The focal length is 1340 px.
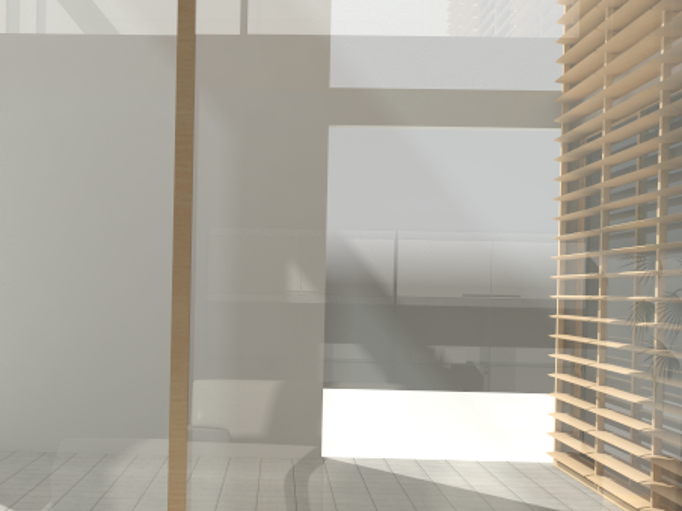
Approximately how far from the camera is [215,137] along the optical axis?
12.2 ft

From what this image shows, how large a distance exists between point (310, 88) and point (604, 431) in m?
1.25

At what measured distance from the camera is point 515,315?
374 centimetres

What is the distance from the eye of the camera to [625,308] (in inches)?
148

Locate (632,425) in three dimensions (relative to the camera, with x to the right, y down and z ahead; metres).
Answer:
(0.80, 0.47, 3.75)

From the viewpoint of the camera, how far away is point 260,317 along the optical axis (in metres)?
3.71

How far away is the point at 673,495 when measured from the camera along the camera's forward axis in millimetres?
3748

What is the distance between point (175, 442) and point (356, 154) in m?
0.94

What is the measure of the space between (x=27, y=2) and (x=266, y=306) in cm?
109

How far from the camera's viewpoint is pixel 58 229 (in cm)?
371

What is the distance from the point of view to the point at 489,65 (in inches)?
148

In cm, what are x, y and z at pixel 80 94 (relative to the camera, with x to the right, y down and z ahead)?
(-73, -45, 372)

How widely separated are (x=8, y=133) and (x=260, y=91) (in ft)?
2.36

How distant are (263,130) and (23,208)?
709 mm

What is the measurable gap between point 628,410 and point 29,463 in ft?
5.48

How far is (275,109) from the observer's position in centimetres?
372

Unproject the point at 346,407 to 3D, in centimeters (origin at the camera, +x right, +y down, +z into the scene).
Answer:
(1, 42, 371)

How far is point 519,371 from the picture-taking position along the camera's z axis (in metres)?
3.74
